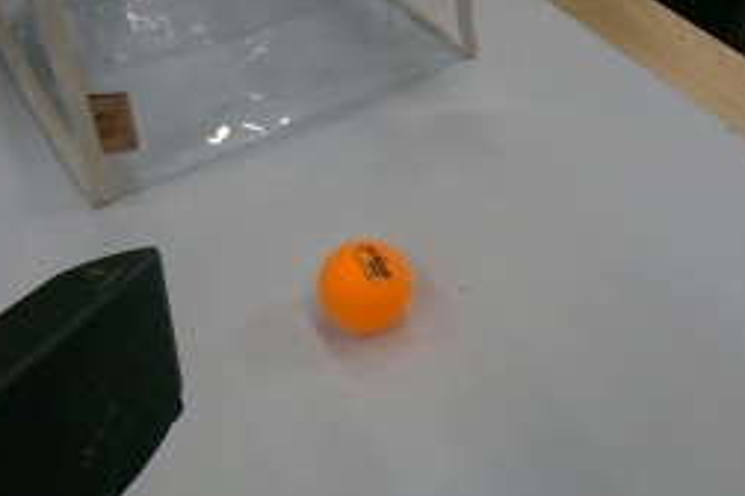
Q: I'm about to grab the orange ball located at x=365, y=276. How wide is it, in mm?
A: 38
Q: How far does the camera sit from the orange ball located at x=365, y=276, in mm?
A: 262
